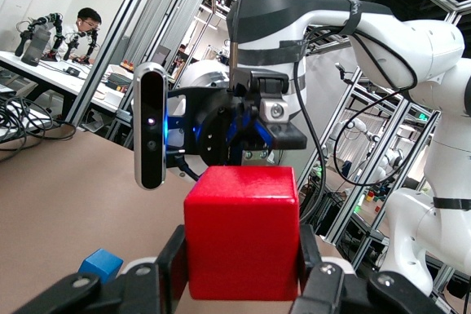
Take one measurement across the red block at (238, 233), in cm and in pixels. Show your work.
True size ≈ 5.0 cm
Endpoints: (186, 233), (298, 233)
Size in pixels = 298 - 186 = 112 px
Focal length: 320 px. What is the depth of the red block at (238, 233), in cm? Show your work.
Depth = focal length * true size / size in pixels = 320 * 5.0 / 112 = 14.3 cm
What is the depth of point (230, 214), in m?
0.139
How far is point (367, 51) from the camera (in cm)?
47.5
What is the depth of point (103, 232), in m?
0.669
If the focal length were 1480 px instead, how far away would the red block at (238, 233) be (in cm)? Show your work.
Depth = focal length * true size / size in pixels = 1480 * 5.0 / 112 = 66.1 cm
